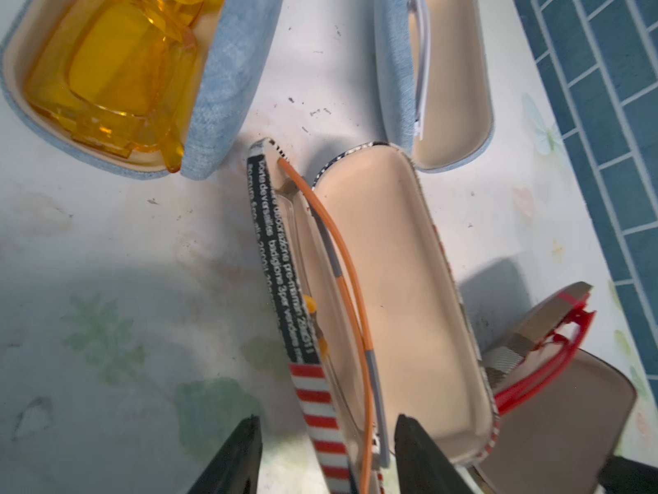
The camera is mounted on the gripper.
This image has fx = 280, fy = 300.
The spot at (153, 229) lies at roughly 126 mm from the camera.
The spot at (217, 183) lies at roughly 145 mm from the camera.
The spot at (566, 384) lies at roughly 207 mm from the camera.
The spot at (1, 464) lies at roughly 87 mm from the camera.
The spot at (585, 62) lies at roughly 414 mm from the camera.
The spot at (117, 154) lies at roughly 112 mm from the camera.
